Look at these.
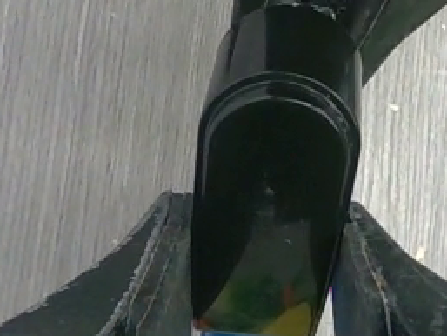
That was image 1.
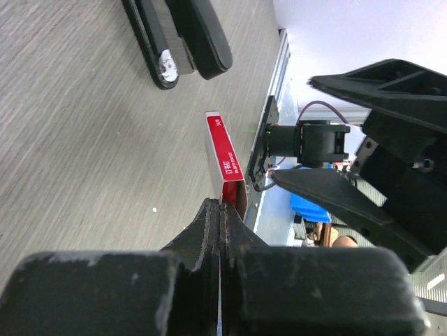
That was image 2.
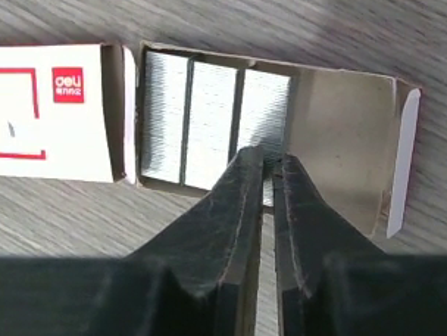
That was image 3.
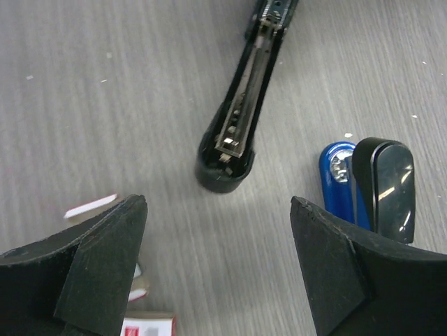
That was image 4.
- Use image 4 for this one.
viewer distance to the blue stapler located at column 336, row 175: 0.21 m
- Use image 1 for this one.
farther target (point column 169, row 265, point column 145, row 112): Point column 145, row 112
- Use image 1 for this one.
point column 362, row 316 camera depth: 0.08 m
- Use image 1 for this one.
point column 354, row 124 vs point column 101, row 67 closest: Point column 354, row 124
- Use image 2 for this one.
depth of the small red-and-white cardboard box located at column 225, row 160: 0.14 m
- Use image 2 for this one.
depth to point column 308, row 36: 0.68 m
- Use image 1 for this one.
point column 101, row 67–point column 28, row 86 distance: 0.03 m
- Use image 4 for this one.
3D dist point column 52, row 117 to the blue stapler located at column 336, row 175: 0.23 m
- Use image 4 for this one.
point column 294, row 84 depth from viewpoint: 0.23 m
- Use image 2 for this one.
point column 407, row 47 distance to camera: 0.64 m
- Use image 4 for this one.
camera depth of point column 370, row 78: 0.23 m
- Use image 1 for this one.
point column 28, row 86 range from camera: 0.32 m
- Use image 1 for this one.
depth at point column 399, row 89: 0.33 m
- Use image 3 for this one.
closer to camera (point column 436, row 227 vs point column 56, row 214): Point column 436, row 227
